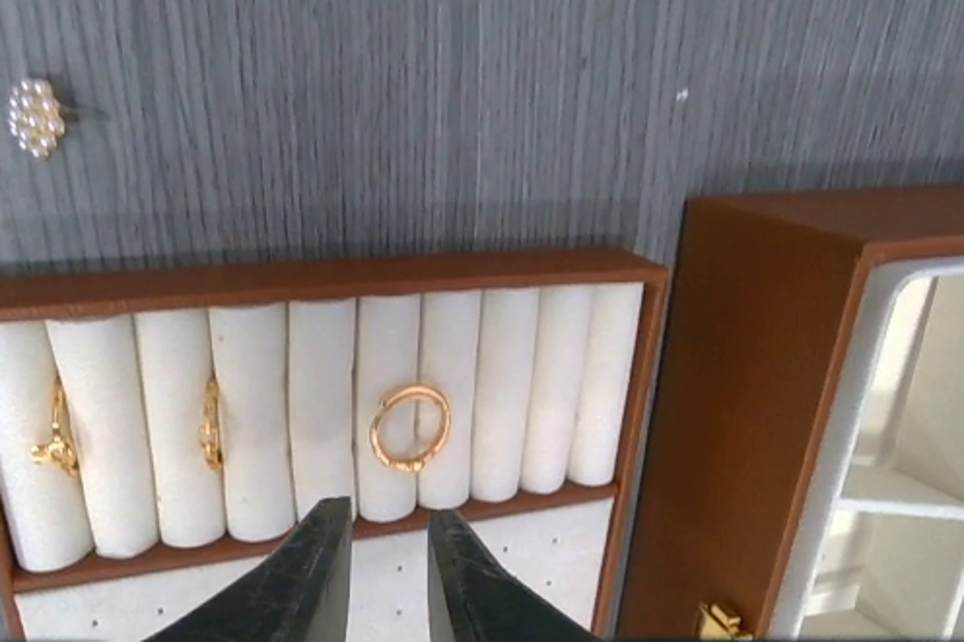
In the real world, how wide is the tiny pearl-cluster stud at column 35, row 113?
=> roughly 1.0 cm
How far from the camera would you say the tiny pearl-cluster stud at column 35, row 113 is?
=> roughly 13.9 cm
